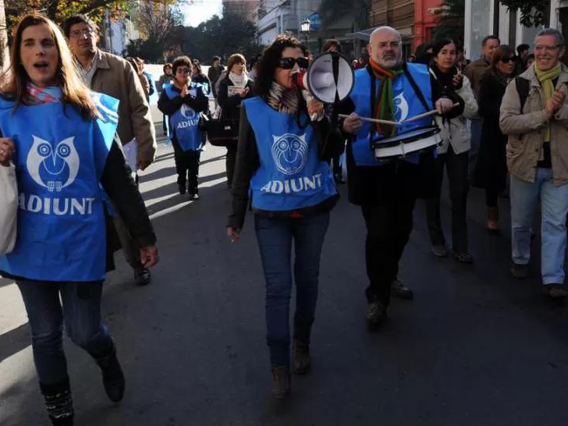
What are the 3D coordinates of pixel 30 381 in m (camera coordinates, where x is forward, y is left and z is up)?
(4.28, 1.44, -0.96)

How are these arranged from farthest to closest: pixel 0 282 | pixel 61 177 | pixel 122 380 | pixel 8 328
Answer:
pixel 0 282
pixel 8 328
pixel 122 380
pixel 61 177

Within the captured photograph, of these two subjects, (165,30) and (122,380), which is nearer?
(122,380)

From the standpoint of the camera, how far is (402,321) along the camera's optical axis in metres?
5.01

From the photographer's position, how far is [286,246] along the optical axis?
12.9 ft

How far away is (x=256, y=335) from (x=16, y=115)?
2260mm

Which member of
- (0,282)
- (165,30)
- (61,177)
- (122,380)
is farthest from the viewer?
(165,30)

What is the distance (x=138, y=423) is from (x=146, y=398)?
0.92 feet

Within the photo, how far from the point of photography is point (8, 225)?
310 cm

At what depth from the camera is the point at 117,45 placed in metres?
74.6

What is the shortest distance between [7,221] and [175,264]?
143 inches

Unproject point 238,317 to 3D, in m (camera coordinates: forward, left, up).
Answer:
(5.20, 0.32, -0.72)

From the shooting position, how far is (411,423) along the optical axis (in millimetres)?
3581

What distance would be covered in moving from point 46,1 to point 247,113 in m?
20.6

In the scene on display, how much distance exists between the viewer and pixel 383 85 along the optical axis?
4.60 m

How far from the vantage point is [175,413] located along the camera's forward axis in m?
3.77

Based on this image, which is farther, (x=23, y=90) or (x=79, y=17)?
(x=79, y=17)

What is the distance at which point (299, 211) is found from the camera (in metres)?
3.83

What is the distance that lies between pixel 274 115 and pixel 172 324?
6.47 ft

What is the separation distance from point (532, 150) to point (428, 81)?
4.15 ft

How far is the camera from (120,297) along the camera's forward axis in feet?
18.9

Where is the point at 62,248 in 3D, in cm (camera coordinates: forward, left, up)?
(320, 94, -15)

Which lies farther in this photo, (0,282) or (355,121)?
(0,282)
